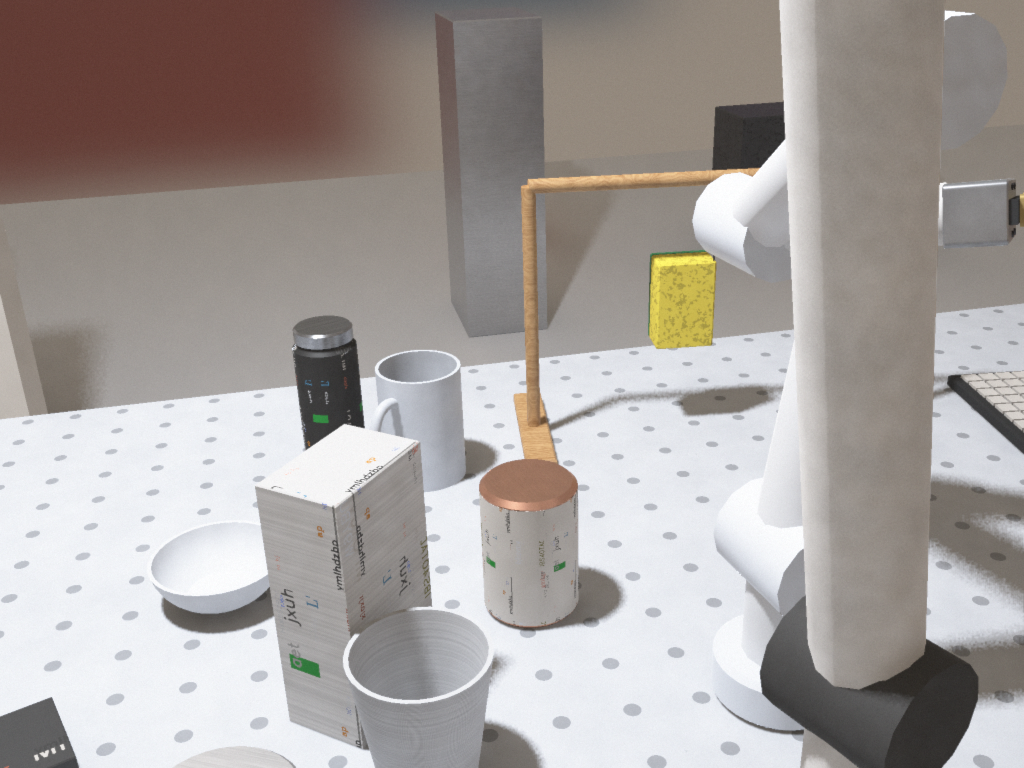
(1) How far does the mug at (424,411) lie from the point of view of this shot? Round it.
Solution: 38 inches.
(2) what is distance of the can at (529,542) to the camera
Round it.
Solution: 30 inches.
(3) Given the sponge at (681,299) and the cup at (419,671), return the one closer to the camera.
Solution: The cup.
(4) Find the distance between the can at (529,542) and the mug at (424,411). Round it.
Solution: 9 inches.
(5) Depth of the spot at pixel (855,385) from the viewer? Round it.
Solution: 15 inches.
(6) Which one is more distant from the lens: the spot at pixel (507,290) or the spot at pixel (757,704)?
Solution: The spot at pixel (507,290).
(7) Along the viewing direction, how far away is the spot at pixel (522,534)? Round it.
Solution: 30 inches.
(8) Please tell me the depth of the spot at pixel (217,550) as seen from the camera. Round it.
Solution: 35 inches.
